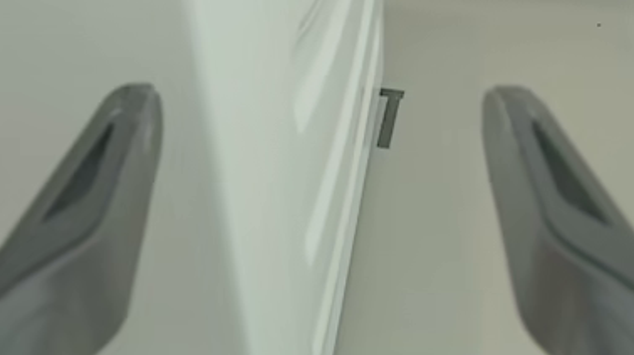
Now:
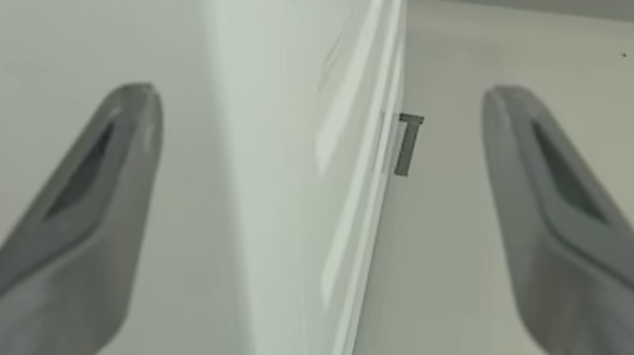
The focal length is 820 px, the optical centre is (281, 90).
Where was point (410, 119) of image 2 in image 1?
[391, 93]
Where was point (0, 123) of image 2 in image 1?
out of view
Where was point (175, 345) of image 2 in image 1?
[164, 299]
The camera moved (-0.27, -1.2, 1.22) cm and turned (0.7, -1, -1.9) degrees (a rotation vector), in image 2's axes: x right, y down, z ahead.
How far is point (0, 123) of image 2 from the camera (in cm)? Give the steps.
Same point in image 1: out of view, so can't triangulate
Estimated depth ≈ 24.7 cm
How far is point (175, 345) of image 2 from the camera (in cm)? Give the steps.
Same point in image 1: (164, 299)
Lens distortion: small
Corrected for the turn = (164, 299) rotated by (-0.7, 1, 1.9) degrees = (171, 305)
Shift in y = 305 - 345 = -40 px
Pixels from centre = 305 - 90 = 215 px
Depth = (focal length × move down - pixels from centre × move ahead) / shift = (820 × (-1.2) - 215 × 1.22) / (-40) = (-984 - 262.3) / (-40) = -1246.3 / (-40) = 31.2 cm
